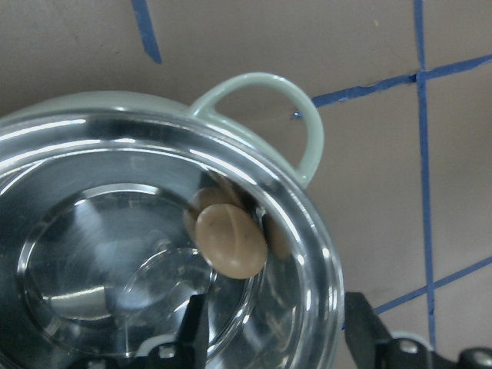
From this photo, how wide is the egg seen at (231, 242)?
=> Best guess: 4 cm.
